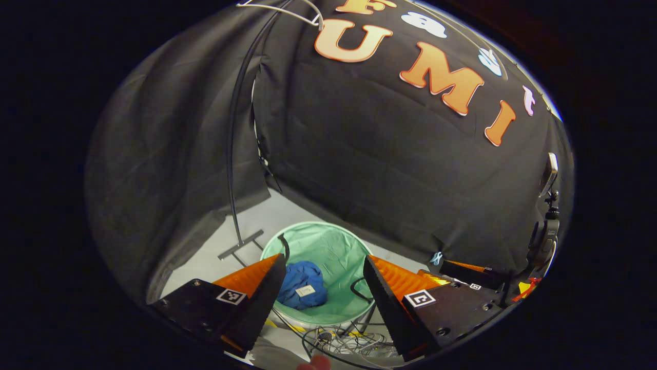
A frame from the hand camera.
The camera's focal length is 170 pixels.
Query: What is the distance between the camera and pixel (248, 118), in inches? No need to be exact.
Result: 29 in
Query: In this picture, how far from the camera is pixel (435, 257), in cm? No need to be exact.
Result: 101 cm
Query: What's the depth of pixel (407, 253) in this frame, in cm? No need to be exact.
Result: 111 cm
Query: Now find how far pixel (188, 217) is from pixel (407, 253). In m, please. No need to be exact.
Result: 1.55 m
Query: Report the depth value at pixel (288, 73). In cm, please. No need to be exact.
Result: 58 cm
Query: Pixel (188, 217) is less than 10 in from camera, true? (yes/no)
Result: no
